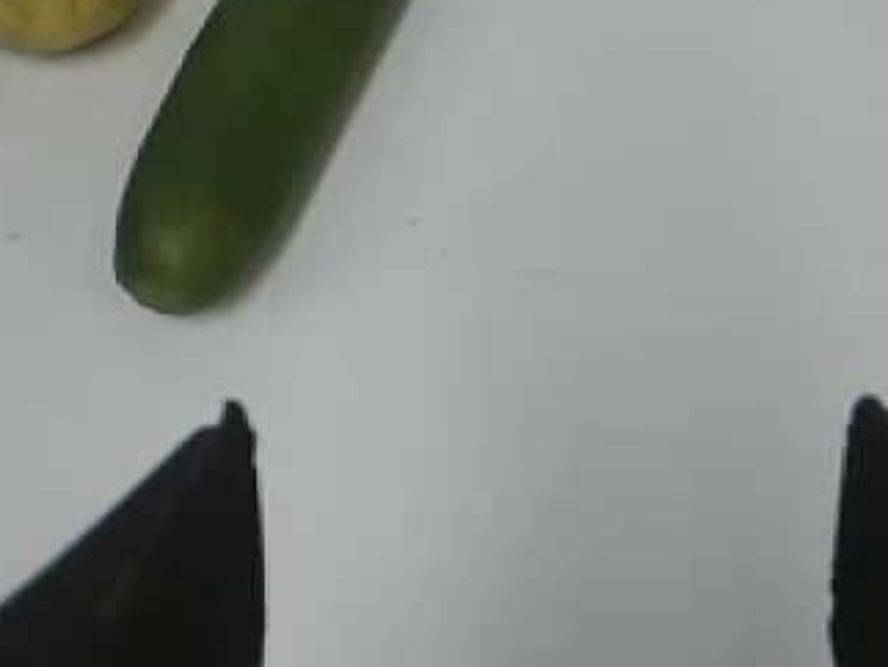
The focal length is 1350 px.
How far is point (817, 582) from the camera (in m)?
0.350
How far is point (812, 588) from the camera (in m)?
0.349
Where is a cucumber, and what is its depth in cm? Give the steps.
Pixel: (277, 64)
Endpoints: (191, 44), (342, 120)
Size in pixels = √((342 − 191)² + (120 − 44)²) = 169 px
True size ≈ 4.9 cm
Depth = focal length × true size ÷ size in pixels = 1350 × 4.9 ÷ 169 = 39.1 cm
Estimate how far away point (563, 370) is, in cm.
38.3
